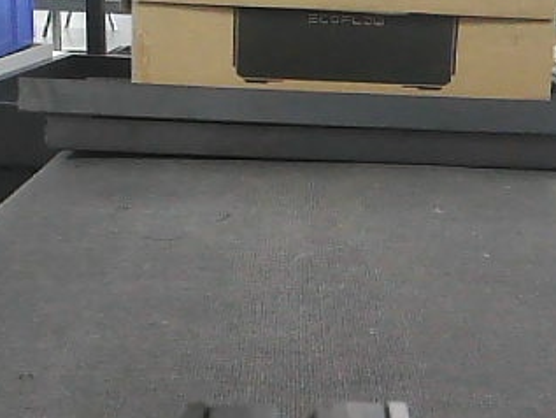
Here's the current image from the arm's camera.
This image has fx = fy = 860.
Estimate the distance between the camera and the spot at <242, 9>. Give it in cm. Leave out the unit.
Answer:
92.1
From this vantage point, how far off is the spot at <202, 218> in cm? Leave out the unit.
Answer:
75.4
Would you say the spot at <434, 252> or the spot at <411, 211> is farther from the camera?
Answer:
spot at <411, 211>
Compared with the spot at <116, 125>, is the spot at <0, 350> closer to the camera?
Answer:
Yep
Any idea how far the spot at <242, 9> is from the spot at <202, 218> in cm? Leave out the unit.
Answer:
27.8
